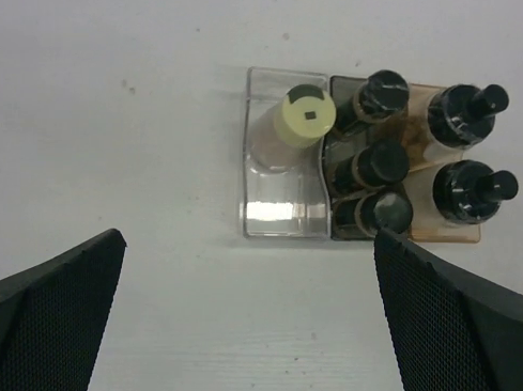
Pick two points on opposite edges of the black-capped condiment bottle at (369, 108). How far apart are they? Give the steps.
Physical size: about 4.0 cm
Edge pixels: (359, 87), (377, 125)
Apparent size = sqrt((377 - 359)^2 + (125 - 87)^2) = 42 px
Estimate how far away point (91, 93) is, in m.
0.415
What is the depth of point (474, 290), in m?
0.092
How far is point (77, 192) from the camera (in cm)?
40.0
